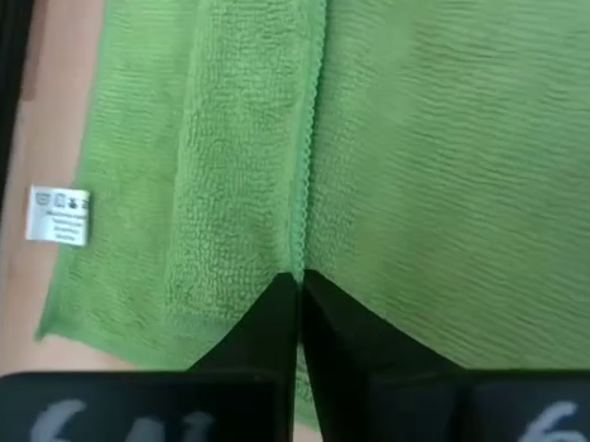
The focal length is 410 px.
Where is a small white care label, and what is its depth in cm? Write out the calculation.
Location: (58, 216)
Endpoints: (55, 242), (60, 188)
Span in the image = √((60 - 55)² + (242 - 188)²) = 54 px
True span ≈ 2.1 cm
Distance from the camera = focal length · true span / span in the image = 410 · 2.1 / 54 = 15.9 cm
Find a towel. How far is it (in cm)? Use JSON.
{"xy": [382, 152], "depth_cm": 11.3}
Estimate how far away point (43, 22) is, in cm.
15.8
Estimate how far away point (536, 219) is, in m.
0.103
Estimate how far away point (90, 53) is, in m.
0.152
